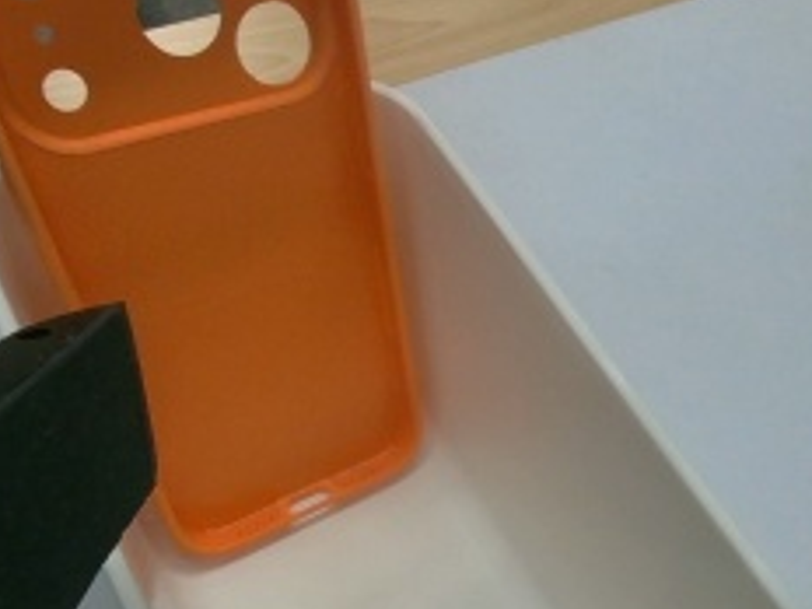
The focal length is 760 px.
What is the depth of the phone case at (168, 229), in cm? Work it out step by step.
True size ≈ 7.3 cm
Edge pixels: (55, 277), (375, 144)
Apparent size = √((375 − 55)² + (277 − 144)²) = 347 px
Distance = focal length × true size ÷ apparent size = 760 × 7.3 ÷ 347 = 16.0 cm
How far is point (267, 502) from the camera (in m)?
0.21
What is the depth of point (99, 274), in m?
0.16
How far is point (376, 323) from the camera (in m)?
0.20
